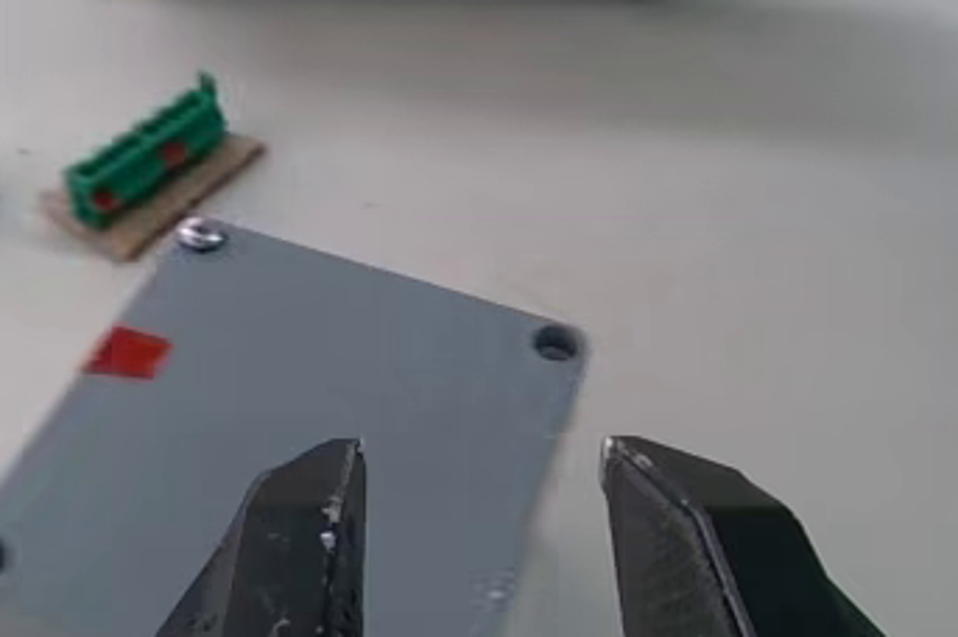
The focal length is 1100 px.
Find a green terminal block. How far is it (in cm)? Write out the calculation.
Pixel: (185, 129)
Opposite edges: (71, 208), (215, 107)
Span in the image = sqrt((215 - 71)^2 + (208 - 107)^2) = 176 px
True span ≈ 4.3 cm
Distance from the camera = focal length * true span / span in the image = 1100 * 4.3 / 176 = 26.9 cm
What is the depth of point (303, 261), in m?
0.180
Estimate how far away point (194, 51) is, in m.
0.301
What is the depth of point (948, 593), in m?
0.204
